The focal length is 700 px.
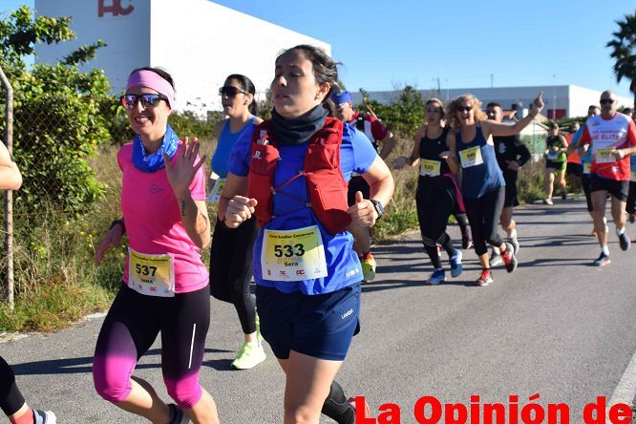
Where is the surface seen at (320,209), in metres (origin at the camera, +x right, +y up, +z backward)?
(0.01, 0.01, -2.75)

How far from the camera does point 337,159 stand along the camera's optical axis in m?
2.80

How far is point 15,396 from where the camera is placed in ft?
11.5

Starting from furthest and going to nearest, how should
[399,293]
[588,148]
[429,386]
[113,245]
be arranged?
[588,148] > [399,293] > [429,386] > [113,245]

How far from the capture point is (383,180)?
3067mm

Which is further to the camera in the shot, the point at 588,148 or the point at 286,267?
the point at 588,148

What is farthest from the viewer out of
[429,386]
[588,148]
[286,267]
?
[588,148]

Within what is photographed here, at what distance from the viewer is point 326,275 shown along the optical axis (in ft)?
9.10

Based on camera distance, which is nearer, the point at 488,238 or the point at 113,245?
the point at 113,245

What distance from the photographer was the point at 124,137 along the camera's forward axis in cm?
1178

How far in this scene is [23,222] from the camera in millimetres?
6960

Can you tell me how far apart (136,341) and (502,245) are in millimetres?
5264

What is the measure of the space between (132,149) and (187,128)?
12.7 metres

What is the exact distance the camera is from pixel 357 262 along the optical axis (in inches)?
115

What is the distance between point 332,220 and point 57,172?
5.47 m

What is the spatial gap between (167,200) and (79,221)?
15.7ft

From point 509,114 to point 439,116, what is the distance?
1857 millimetres

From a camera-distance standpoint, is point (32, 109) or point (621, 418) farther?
point (32, 109)

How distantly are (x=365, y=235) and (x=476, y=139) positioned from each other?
4.60 m

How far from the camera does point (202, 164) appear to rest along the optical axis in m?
3.03

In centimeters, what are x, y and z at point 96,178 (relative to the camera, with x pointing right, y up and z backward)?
(-255, 40, -837)

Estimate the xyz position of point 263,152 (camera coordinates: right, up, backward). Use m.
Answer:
(-0.22, 0.24, -2.81)

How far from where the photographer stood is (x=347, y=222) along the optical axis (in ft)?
9.13
